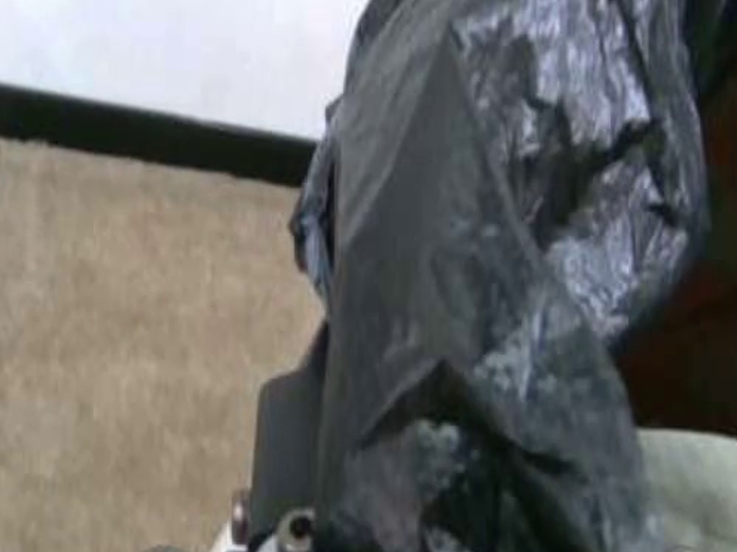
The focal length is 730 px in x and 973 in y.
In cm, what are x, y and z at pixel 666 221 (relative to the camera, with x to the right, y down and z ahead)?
(4.7, -0.6, 12.1)

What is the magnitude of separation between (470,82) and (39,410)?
561mm

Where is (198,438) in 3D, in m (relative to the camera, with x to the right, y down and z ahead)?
(-0.149, 0.106, 0.614)

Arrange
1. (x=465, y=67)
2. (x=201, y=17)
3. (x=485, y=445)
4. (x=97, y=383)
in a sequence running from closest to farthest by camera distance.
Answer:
(x=485, y=445), (x=465, y=67), (x=97, y=383), (x=201, y=17)

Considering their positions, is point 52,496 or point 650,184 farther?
point 52,496

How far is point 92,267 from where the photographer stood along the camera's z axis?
27.86 inches

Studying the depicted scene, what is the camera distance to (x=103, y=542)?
1.701 ft

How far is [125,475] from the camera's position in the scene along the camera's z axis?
1.850ft

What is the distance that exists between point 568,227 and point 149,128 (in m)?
0.784

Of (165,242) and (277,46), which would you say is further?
(277,46)

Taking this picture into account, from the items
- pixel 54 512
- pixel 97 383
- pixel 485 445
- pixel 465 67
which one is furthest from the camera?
pixel 97 383

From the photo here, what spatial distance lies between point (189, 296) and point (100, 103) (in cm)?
21.9

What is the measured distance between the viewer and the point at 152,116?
83.2 centimetres

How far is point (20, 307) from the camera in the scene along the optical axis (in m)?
0.641

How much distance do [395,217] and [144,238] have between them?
0.708 meters

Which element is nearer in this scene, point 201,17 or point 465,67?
point 465,67

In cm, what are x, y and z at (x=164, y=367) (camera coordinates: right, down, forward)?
(-19.0, 6.3, 65.4)

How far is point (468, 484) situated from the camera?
83 mm

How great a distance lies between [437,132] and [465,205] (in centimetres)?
1.1

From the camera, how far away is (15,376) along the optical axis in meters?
0.590

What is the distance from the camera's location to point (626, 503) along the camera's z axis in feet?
0.263

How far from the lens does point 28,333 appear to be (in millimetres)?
626
